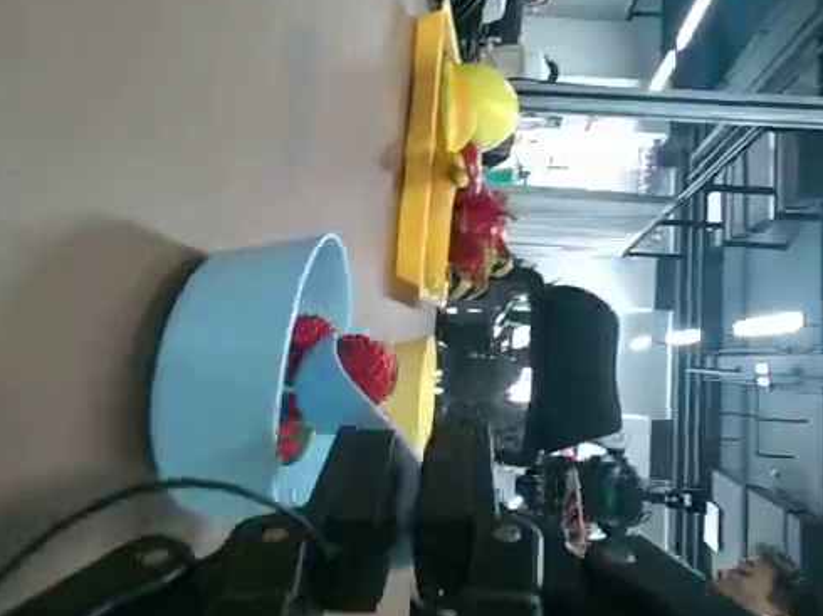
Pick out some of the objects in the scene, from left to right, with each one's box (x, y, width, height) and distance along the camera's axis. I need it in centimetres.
- light blue bucket: [151, 235, 200, 289], 19.9 cm
- yellow container: [388, 337, 49, 116], 56.4 cm
- yellow tray: [395, 2, 72, 302], 66.7 cm
- red dragon fruit: [450, 188, 59, 91], 79.3 cm
- black office chair: [516, 285, 105, 180], 153.2 cm

